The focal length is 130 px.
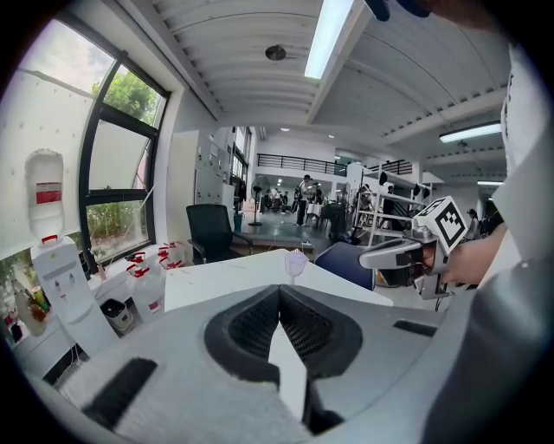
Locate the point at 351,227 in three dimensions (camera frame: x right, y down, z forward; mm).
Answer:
(1675, 160, 2635)

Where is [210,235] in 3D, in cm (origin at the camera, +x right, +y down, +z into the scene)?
(-70.0, 16.3, 132.0)

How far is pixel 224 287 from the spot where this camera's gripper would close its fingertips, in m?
0.450

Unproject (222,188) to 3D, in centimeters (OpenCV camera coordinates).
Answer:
(-94.6, -56.9, 221.2)

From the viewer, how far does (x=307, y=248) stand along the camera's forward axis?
269.8 centimetres

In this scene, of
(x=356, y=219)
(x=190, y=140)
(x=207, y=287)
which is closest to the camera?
(x=207, y=287)

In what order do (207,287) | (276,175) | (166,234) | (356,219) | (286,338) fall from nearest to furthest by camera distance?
(286,338) → (207,287) → (166,234) → (356,219) → (276,175)

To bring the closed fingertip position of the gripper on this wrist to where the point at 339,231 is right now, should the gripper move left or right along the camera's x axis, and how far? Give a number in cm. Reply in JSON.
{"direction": "right", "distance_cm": 122.5}

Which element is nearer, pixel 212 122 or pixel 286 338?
pixel 286 338

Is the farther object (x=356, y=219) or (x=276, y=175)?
(x=276, y=175)

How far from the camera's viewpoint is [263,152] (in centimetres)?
500.3

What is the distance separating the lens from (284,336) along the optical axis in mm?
280

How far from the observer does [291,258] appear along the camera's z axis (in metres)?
0.395

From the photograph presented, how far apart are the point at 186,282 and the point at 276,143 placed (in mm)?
5654

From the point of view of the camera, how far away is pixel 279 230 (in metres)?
3.538

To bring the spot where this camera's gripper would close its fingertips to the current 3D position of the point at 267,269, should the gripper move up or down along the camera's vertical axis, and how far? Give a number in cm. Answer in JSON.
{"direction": "down", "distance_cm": 19.0}

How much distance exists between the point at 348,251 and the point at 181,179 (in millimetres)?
1867

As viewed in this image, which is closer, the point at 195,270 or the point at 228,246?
the point at 195,270

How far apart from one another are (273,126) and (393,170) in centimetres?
713.2

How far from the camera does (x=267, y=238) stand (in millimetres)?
2779

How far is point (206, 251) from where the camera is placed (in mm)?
1266

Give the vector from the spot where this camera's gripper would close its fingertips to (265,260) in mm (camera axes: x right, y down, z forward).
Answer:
(-67, 174, 607)

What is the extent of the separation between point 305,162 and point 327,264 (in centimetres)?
502.0

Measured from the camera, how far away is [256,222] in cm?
398.2

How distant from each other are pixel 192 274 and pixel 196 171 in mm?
1331

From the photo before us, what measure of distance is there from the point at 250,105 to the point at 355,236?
347.1 centimetres

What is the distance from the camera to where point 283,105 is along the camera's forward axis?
2.021 metres
